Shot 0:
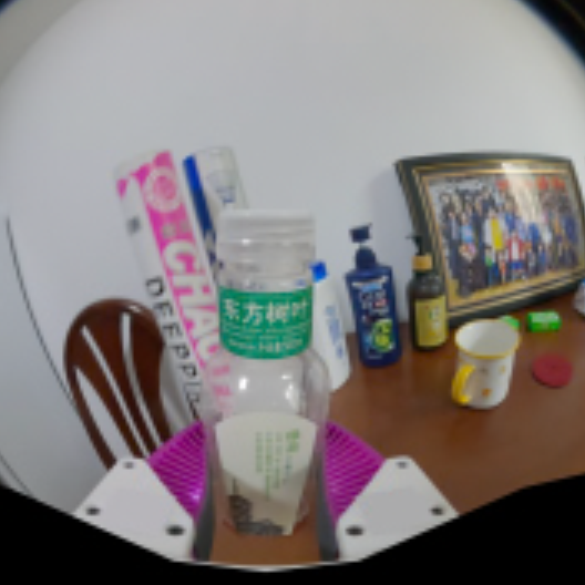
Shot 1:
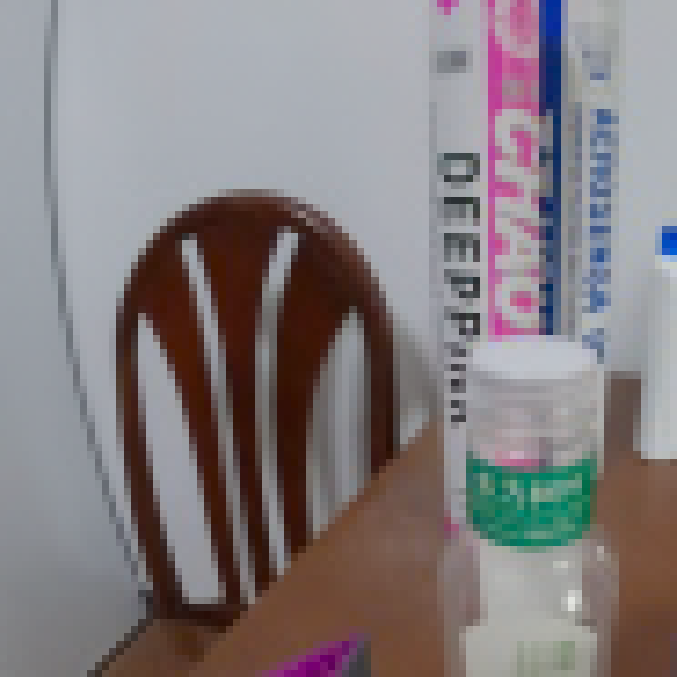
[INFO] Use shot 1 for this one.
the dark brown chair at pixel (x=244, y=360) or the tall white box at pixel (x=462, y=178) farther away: the dark brown chair
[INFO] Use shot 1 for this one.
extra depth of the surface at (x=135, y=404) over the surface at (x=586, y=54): 18 in
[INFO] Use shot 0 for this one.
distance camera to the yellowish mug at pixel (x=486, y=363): 11 in
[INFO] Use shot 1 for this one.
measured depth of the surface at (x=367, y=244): 32 in
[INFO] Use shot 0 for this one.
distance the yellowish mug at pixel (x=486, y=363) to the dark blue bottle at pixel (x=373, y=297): 8 in
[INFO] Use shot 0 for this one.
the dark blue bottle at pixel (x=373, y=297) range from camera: 17 in
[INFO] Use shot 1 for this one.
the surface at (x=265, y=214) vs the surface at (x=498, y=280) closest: the surface at (x=498, y=280)
